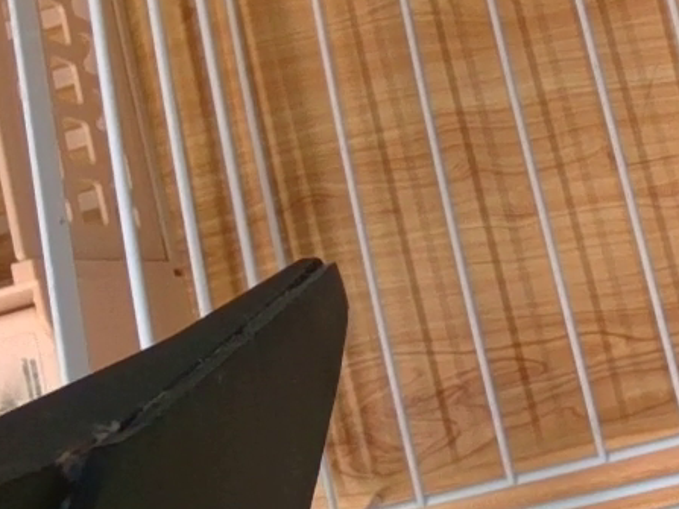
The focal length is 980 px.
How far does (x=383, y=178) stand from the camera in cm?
35.7

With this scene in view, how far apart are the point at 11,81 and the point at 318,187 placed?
10.6 cm

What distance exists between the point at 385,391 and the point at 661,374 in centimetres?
9.7

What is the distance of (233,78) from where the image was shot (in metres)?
0.375

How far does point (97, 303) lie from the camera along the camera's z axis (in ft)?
1.001

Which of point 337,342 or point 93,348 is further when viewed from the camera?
point 93,348

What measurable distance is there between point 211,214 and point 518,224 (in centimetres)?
11.2

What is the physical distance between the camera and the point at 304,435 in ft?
0.459

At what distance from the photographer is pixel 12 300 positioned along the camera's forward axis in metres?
0.310

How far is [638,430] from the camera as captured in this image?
330mm

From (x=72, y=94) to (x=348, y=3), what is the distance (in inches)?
3.87

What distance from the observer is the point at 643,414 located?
1.081 feet

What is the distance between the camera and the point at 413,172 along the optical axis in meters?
0.354

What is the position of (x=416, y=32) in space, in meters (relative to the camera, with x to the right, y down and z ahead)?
(0.028, -0.080, 0.355)

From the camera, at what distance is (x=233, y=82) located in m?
0.375

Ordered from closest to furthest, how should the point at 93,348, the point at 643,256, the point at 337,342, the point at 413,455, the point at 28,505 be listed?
1. the point at 28,505
2. the point at 337,342
3. the point at 93,348
4. the point at 643,256
5. the point at 413,455

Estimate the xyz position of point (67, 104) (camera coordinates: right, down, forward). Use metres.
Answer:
(-0.083, -0.048, 0.335)

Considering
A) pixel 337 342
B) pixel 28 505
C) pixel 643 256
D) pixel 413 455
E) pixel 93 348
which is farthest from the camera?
pixel 413 455

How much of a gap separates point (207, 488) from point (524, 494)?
0.254 meters

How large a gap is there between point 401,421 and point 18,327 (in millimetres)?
124

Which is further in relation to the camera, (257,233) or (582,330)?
(257,233)

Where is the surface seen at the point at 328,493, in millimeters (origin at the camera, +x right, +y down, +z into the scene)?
(-1, 82, 358)

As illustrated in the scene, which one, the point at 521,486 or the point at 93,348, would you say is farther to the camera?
the point at 521,486
